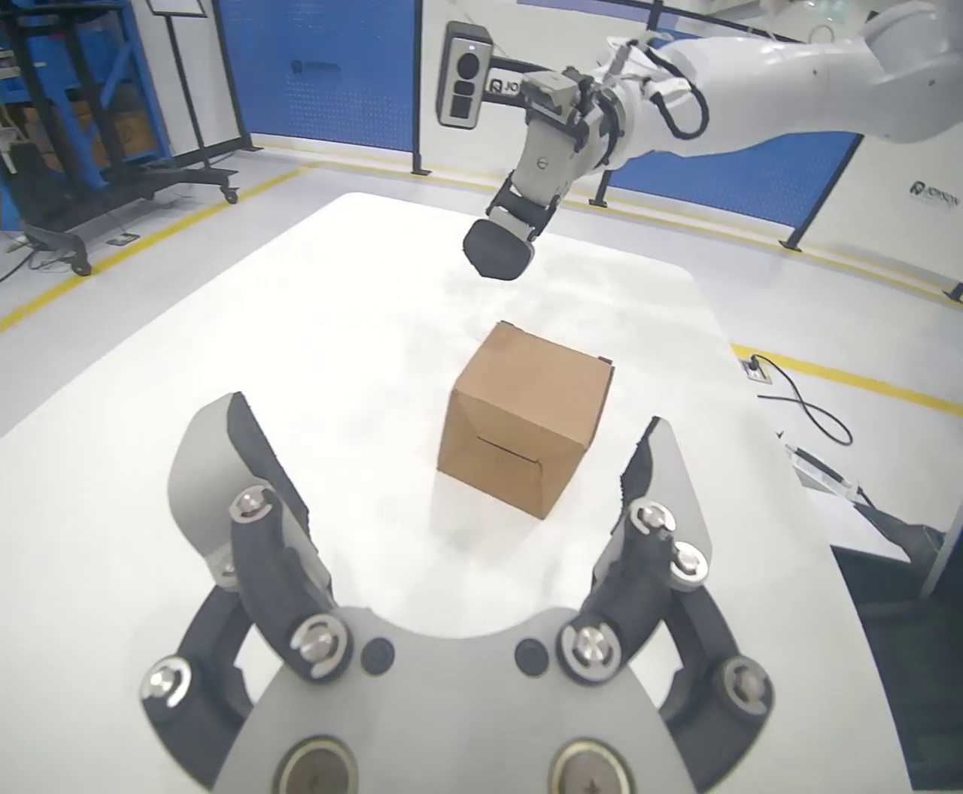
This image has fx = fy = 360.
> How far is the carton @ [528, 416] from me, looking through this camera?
19.3 centimetres
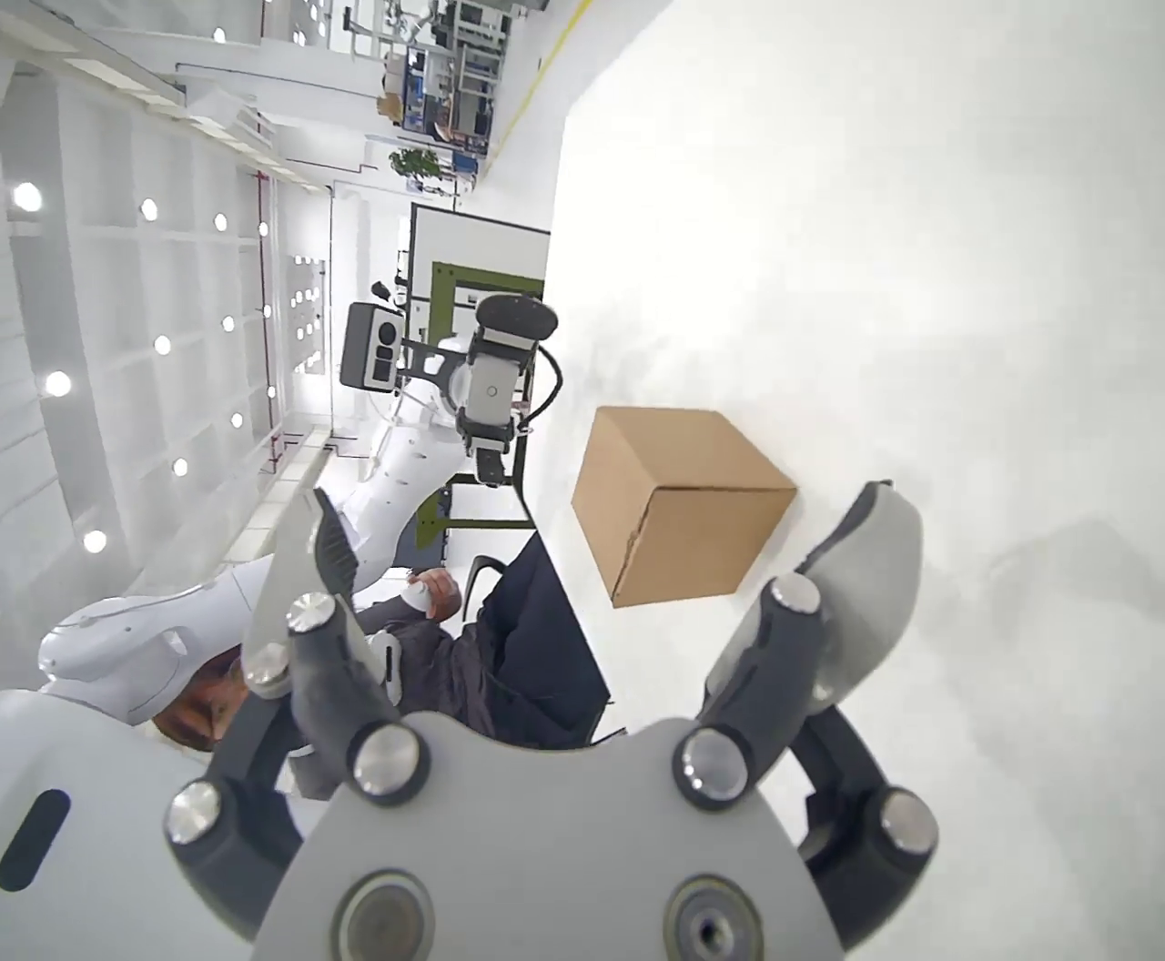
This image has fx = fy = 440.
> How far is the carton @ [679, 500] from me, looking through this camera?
20.3 centimetres
